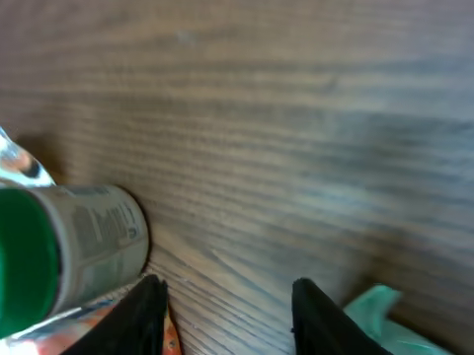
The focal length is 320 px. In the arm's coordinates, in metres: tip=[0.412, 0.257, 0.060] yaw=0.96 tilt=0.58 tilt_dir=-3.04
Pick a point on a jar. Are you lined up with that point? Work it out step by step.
Jar: pixel (32, 249)
Going straight down, the gripper lands at: (291, 246)
Error right in the picture: about -0.087 m
Error up in the picture: about 0.004 m
Picture right, in the arm's axes = (cos(yaw), sin(yaw)) = (cos(0.96), sin(0.96)) = (0.574, 0.819)
Picture up, in the arm's axes = (-sin(yaw), cos(yaw)) = (-0.819, 0.574)
Move = error right * picture right + error up * picture up = -0.087 * (0.574, 0.819) + 0.004 * (-0.819, 0.574) = (-0.053, -0.069) m
New position = tip + move = (0.412, 0.257) + (-0.053, -0.069) = (0.359, 0.188) m
Length of the move = sqrt((-0.053)^2 + (-0.069)^2) = 0.087 m
Lined up (within 0.02 m)? 0.087 >= 0.02, so no
